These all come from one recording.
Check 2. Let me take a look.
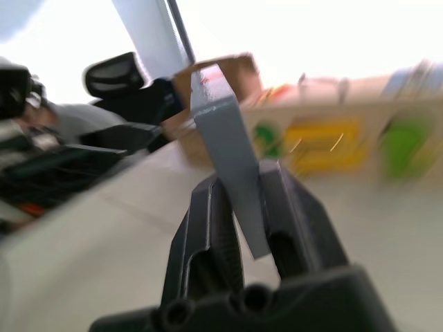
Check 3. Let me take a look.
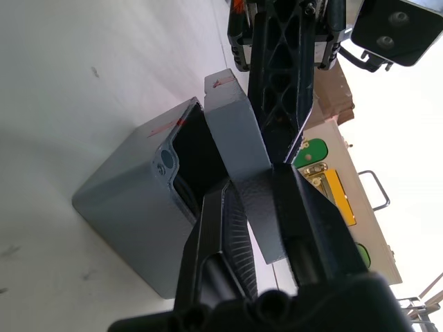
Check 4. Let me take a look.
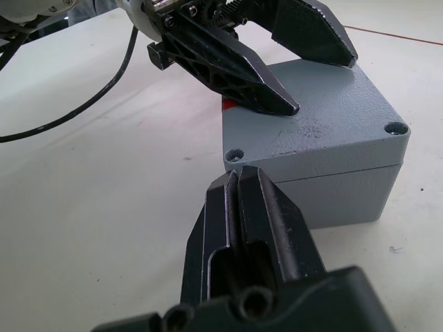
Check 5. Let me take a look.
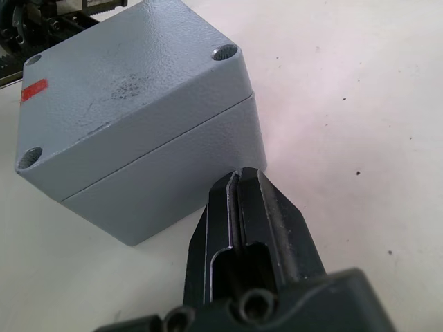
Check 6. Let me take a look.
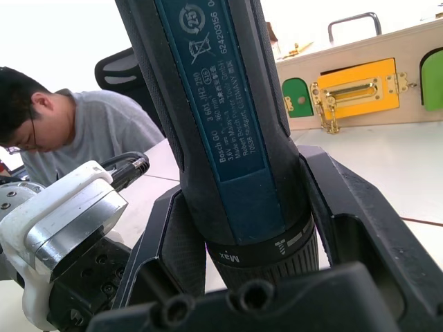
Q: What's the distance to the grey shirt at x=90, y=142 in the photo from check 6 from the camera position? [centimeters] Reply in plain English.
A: The range from the camera to the grey shirt at x=90, y=142 in the photo from check 6 is 83.3 centimetres.
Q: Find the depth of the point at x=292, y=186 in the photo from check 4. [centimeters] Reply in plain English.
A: The estimated depth of the point at x=292, y=186 in the photo from check 4 from the camera is 10.8 centimetres.
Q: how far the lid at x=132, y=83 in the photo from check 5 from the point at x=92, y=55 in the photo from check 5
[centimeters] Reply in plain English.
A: The real-world distance between the lid at x=132, y=83 in the photo from check 5 and the point at x=92, y=55 in the photo from check 5 is approximately 3.3 centimetres.
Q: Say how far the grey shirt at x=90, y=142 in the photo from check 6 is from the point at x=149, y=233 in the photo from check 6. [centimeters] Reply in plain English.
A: The estimated distance from the point at x=149, y=233 in the photo from check 6 to the grey shirt at x=90, y=142 in the photo from check 6 is 86.2 centimetres.
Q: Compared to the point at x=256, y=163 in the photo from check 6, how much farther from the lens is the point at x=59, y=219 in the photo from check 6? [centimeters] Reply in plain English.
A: How much farther the point at x=59, y=219 in the photo from check 6 is than the point at x=256, y=163 in the photo from check 6 from the camera: 4.2 centimetres.
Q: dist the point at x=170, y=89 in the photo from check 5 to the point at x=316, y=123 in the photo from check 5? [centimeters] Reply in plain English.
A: The Euclidean distance from the point at x=170, y=89 in the photo from check 5 to the point at x=316, y=123 in the photo from check 5 measures 8.5 centimetres.
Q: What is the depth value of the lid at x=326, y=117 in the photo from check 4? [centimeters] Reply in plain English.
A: Seen from the camera, the lid at x=326, y=117 in the photo from check 4 lies at a depth of 11.1 centimetres.
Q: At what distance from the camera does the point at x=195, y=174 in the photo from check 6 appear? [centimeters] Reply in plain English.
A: Along the camera's viewing axis, the point at x=195, y=174 in the photo from check 6 is 7.0 centimetres out.
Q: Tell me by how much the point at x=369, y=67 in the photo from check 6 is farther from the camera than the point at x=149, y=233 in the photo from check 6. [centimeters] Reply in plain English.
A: Subtracting the depth of the point at x=149, y=233 in the photo from check 6 from that of the point at x=369, y=67 in the photo from check 6 gives 30.2 centimetres.
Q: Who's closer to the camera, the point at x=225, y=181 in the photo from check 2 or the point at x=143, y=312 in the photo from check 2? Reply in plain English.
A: Of the point at x=225, y=181 in the photo from check 2 and the point at x=143, y=312 in the photo from check 2, the shallower in depth is the point at x=143, y=312 in the photo from check 2.
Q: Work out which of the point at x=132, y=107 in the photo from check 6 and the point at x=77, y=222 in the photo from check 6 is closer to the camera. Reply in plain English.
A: Between the point at x=132, y=107 in the photo from check 6 and the point at x=77, y=222 in the photo from check 6, the one more in the foreground is the point at x=77, y=222 in the photo from check 6.
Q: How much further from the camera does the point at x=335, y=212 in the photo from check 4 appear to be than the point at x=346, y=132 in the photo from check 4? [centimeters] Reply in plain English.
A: Taking the point at x=346, y=132 in the photo from check 4 as the reference, the point at x=335, y=212 in the photo from check 4 is farther away by 2.3 centimetres.
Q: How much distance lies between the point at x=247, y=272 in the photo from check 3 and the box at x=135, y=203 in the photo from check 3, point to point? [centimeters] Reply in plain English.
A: The point at x=247, y=272 in the photo from check 3 and the box at x=135, y=203 in the photo from check 3 are 5.1 centimetres apart.
